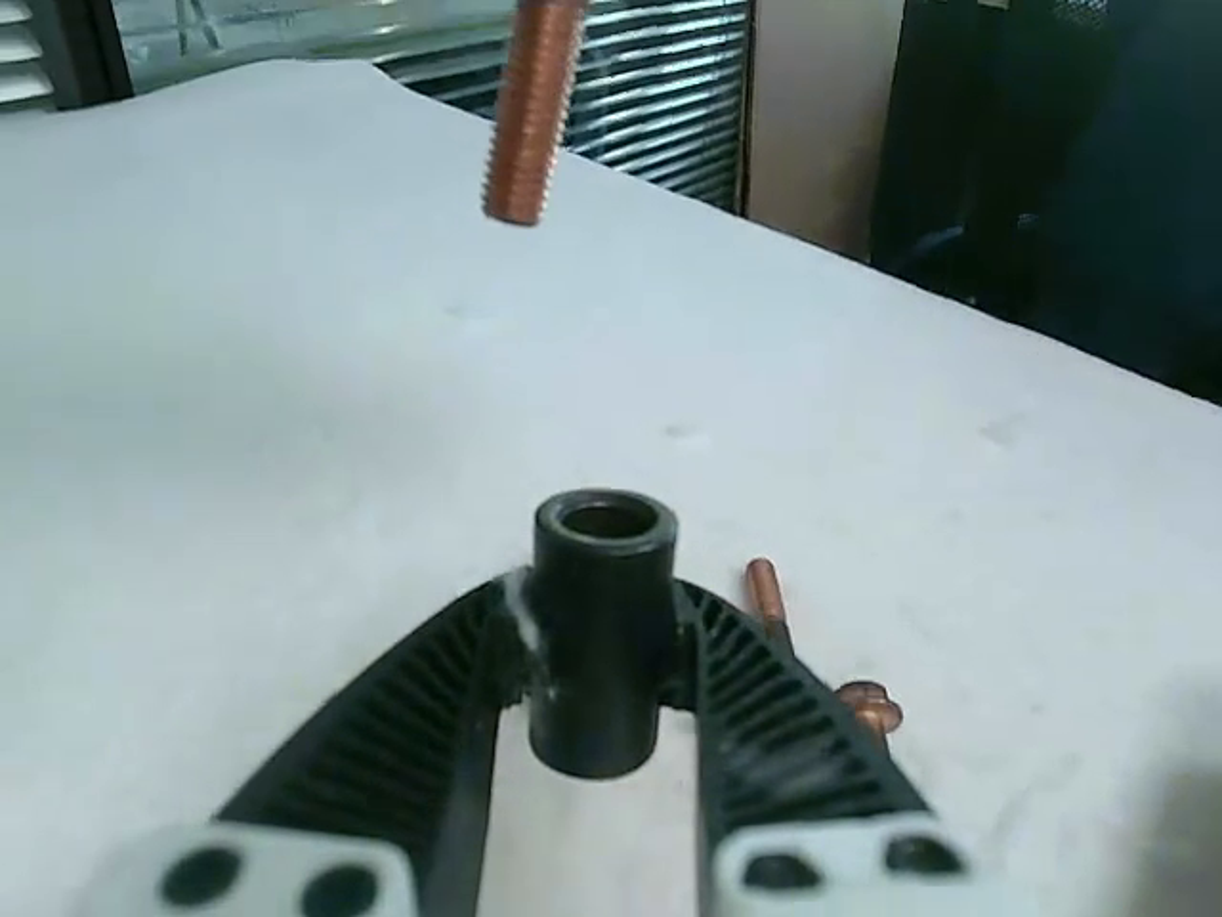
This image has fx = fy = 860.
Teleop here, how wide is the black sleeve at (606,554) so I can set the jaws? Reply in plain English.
My estimate is 0.9 inches.
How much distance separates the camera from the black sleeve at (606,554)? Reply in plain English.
Estimated at 4.4 inches.
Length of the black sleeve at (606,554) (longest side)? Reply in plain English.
Roughly 1.6 inches at its longest.
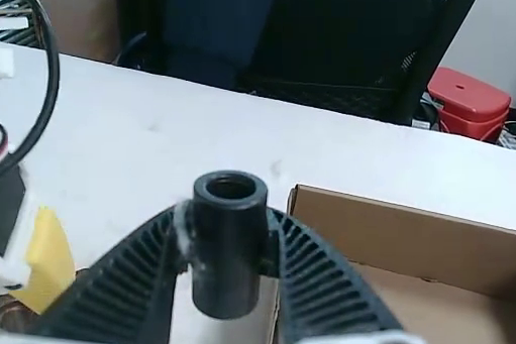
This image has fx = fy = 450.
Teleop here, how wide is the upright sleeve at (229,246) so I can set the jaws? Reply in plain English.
My estimate is 0.9 inches.
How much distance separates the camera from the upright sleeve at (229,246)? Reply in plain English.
Estimated at 4.5 inches.
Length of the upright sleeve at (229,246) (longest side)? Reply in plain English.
Roughly 1.6 inches at its longest.
